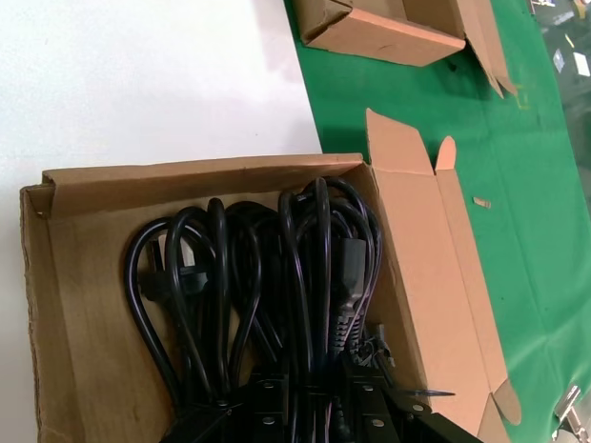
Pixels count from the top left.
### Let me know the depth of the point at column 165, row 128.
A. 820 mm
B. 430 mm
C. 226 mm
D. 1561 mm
C

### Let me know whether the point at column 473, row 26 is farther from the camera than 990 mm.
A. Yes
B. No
B

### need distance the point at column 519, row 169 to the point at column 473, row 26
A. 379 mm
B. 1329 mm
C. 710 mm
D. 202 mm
D

